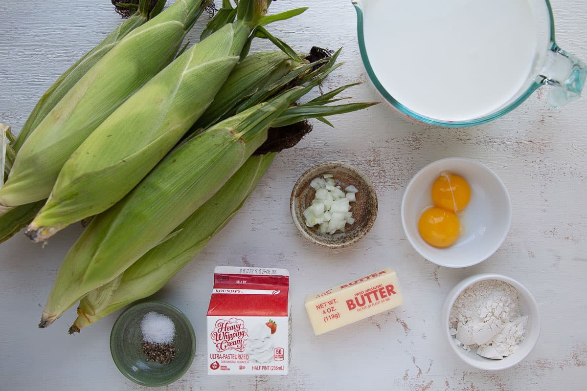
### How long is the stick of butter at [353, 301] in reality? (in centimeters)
8.3

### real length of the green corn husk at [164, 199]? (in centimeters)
29.5

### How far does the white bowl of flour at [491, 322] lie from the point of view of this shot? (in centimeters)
52.3

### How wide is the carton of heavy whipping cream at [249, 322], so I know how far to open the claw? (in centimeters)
6.8

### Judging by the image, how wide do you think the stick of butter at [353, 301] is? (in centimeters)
3.4

